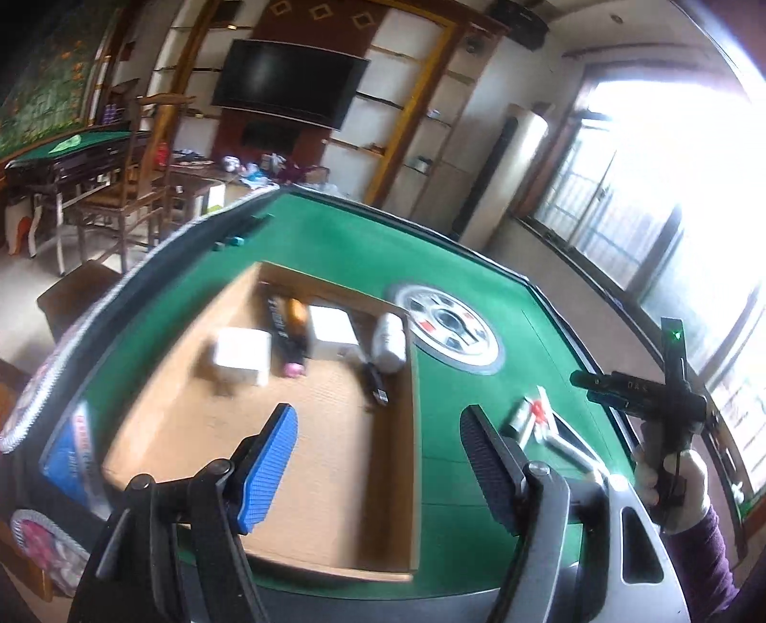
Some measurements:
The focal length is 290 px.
[request] Would a finger opening of 2.7 in be too small for the white bottle? Reply YES or NO.
[reply] NO
[request] Quick one: in the image, is the television down or up from the white bottle?
[reply] up
[request] Is the television closer to the camera than the white bottle? Answer closer if so, farther if not.
[reply] farther
